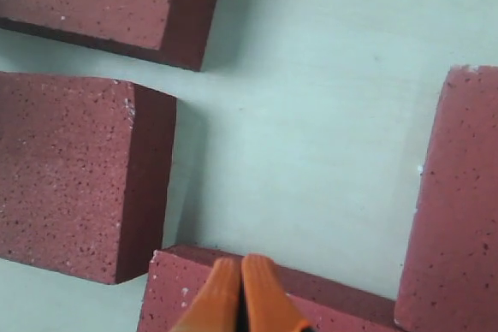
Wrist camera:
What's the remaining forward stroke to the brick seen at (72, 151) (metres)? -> Still 0.141 m.
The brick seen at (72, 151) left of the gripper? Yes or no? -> Yes
